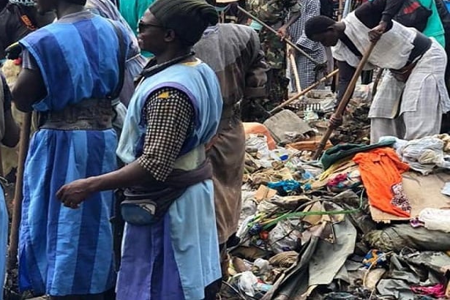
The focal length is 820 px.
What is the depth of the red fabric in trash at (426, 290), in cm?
464.5
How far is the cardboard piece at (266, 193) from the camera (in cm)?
602.7
